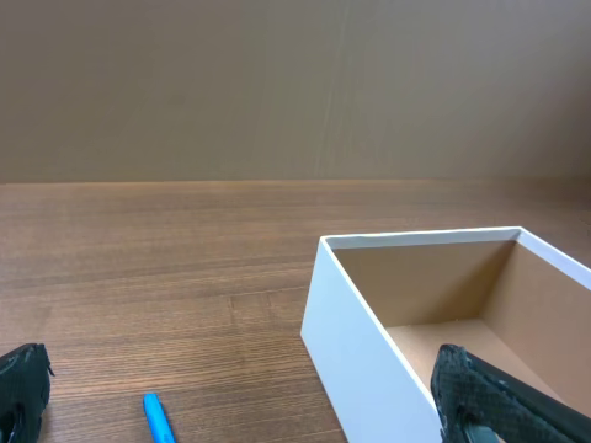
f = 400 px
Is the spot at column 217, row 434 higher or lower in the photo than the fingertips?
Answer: lower
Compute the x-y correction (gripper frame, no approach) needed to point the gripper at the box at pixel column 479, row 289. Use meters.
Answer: right by 0.216 meters / down by 0.142 meters
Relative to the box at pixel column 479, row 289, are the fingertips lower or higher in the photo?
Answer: lower
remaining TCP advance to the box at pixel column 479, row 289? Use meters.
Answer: approx. 0.228 meters
